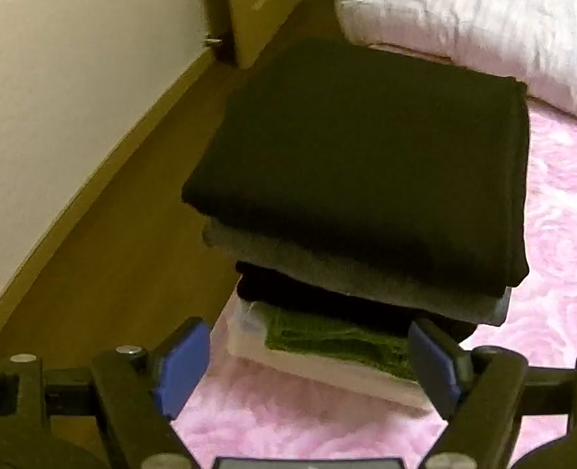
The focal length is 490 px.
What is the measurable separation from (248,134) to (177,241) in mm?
1043

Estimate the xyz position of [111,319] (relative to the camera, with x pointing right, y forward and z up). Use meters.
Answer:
(-0.472, 1.214, -0.229)

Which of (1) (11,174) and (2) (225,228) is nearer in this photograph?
(2) (225,228)

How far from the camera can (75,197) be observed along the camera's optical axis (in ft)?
4.615

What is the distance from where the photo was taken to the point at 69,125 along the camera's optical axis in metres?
1.291

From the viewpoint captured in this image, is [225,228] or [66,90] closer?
[225,228]

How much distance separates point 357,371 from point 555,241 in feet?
1.228

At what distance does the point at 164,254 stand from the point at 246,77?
33.54 inches

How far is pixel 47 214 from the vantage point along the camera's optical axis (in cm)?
130.2

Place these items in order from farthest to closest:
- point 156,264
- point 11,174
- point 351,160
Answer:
point 156,264 → point 11,174 → point 351,160

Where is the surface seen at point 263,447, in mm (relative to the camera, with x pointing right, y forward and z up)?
(-26, 442, -209)

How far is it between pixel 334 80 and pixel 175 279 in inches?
39.00

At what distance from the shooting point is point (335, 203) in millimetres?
326

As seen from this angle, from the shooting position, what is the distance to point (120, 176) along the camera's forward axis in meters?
1.551

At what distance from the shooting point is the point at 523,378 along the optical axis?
8.3 centimetres

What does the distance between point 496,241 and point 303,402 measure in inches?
10.72

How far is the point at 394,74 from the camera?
394 millimetres

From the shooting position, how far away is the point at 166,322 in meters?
1.205

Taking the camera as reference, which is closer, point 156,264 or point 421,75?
point 421,75

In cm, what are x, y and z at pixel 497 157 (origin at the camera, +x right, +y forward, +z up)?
(15.1, 32.4, 5.5)

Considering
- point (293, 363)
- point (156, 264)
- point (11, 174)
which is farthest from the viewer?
point (156, 264)

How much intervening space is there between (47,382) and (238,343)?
402 millimetres

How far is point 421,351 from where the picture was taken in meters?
0.119
